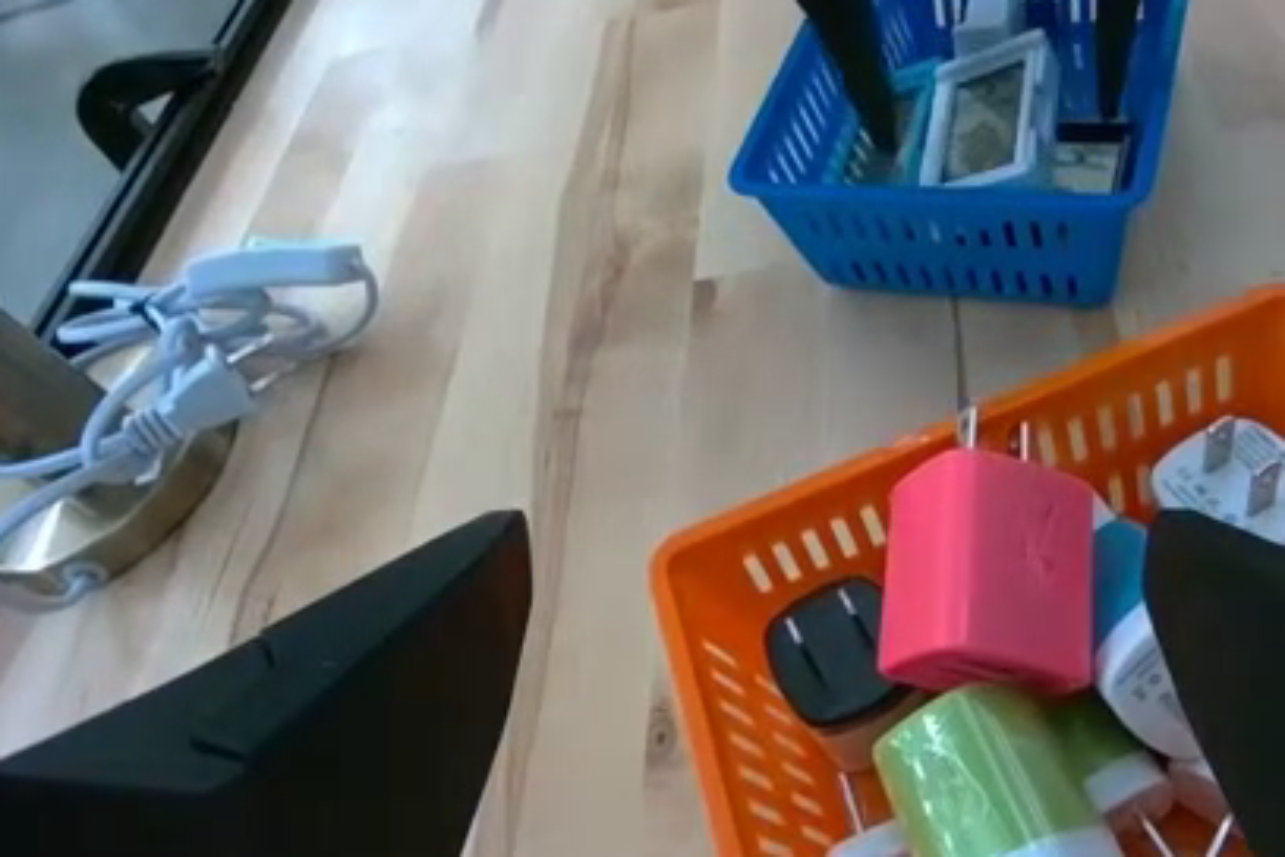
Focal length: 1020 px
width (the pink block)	3.8 centimetres.
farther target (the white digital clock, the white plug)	The white digital clock.
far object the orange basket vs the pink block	The orange basket.
